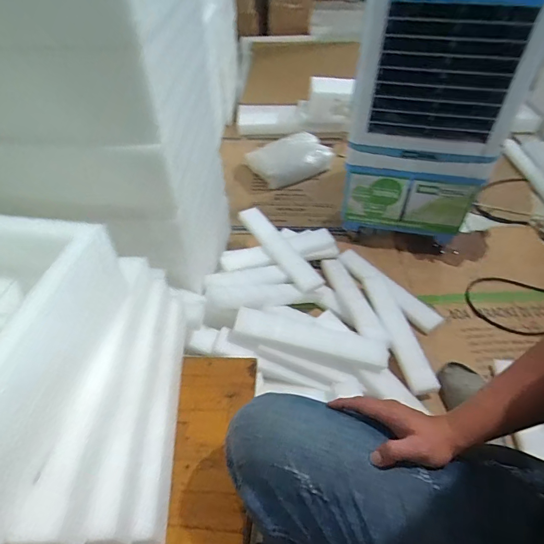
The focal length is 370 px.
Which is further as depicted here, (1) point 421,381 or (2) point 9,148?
(1) point 421,381

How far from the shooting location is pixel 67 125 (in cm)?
70.8

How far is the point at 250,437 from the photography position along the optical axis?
0.48 m

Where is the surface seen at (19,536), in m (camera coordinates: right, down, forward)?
(-0.260, 0.272, 0.385)

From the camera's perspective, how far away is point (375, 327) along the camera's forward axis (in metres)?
1.19

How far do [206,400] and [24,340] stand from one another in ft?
1.13

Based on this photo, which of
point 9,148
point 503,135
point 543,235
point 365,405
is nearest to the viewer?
point 365,405

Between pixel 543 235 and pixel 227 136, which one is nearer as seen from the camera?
pixel 543 235

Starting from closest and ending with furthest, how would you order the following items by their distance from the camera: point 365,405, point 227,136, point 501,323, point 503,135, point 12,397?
point 12,397, point 365,405, point 503,135, point 501,323, point 227,136

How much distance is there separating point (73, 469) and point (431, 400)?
2.985 feet

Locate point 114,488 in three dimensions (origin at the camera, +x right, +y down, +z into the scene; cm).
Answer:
(-20.7, 28.3, 49.0)

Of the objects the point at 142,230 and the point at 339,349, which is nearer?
the point at 142,230

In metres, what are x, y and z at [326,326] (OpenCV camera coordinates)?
(0.152, 0.152, 1.042)

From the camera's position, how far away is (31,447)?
1.409ft

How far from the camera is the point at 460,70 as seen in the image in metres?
1.00

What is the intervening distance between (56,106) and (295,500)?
0.75 metres

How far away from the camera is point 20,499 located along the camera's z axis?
401mm

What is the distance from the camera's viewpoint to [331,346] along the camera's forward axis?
1.00m

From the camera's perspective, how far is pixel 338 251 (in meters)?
1.40

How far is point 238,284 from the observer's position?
43.03 inches

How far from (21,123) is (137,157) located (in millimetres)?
218

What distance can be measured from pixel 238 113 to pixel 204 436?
6.702 feet

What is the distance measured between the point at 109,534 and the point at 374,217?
1240 millimetres
